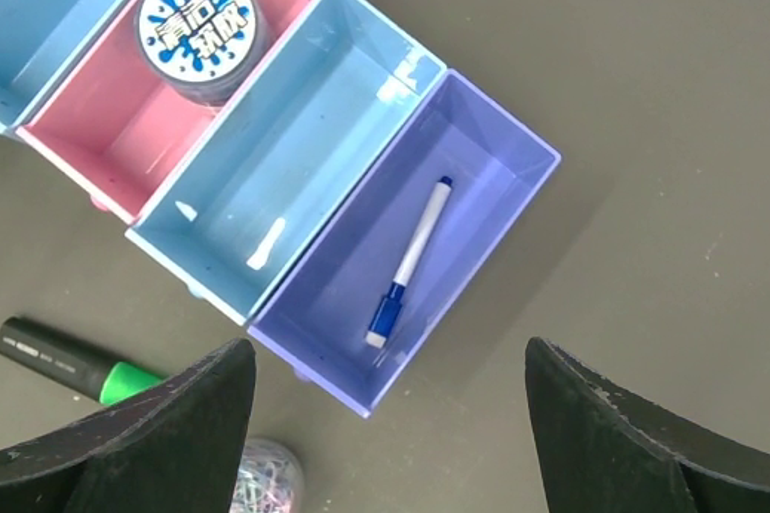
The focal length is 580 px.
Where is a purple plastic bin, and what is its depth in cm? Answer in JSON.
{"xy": [460, 137], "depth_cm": 36.7}
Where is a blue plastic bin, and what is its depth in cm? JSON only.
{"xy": [279, 163], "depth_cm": 36.3}
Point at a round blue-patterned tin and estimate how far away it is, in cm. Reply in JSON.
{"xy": [201, 25], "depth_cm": 29.4}
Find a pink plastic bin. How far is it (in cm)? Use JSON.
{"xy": [117, 129], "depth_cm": 35.5}
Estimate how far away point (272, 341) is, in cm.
29.0
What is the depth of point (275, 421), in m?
0.366
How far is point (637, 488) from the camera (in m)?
0.080
